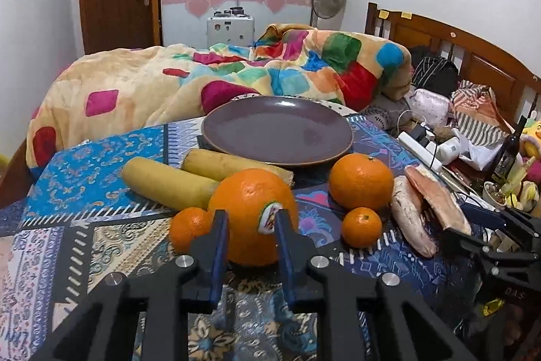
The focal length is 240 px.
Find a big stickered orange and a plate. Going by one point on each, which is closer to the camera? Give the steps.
Big stickered orange: pixel (250, 196), depth ≈ 13.6 cm
Plate: pixel (274, 130), depth ≈ 31.8 cm
Comparison: 13.6 < 31.8
Closer to the camera: big stickered orange
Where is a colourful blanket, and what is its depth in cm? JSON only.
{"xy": [116, 92], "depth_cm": 51.4}
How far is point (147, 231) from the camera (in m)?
0.182
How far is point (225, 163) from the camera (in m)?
0.209
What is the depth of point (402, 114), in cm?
71.8
